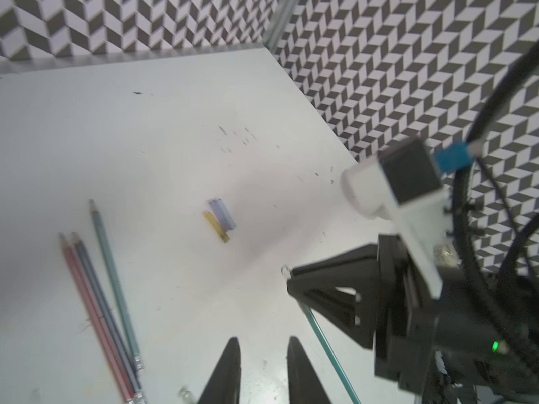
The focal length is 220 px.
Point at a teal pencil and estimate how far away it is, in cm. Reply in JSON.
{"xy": [100, 229], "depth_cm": 25.8}
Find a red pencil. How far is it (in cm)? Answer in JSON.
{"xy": [97, 324], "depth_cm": 22.4}
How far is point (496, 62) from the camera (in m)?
0.42
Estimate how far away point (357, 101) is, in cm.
58.9
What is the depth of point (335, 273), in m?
0.18
